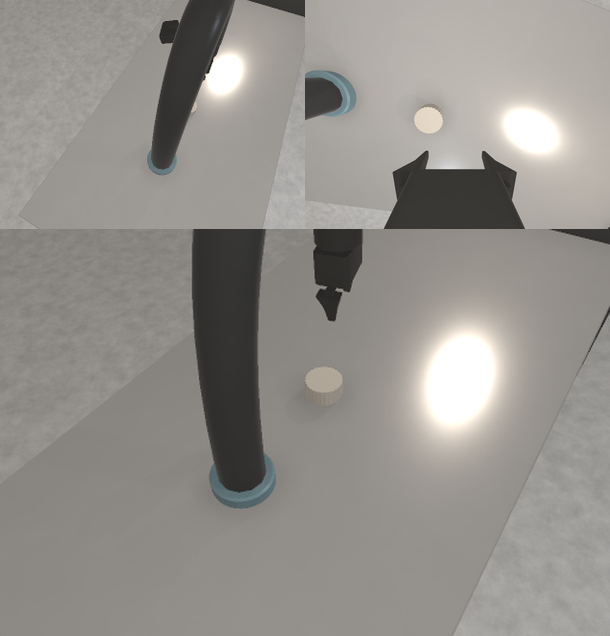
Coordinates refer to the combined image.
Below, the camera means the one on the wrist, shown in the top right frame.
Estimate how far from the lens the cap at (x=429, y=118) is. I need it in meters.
Looking through the camera, the cap at (x=429, y=118) is about 0.246 meters away.
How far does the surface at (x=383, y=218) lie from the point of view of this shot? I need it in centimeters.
From where the picture was taken, the surface at (x=383, y=218) is about 144.5 centimeters away.
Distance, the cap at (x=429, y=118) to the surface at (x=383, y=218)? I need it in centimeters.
The estimated distance from the surface at (x=383, y=218) to the cap at (x=429, y=118) is 190.8 centimeters.
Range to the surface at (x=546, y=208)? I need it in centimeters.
From the lens, the surface at (x=546, y=208) is about 38.7 centimeters away.
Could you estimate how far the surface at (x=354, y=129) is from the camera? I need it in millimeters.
The surface at (x=354, y=129) sits 276 millimeters from the camera.
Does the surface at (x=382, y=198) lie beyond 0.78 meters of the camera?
No
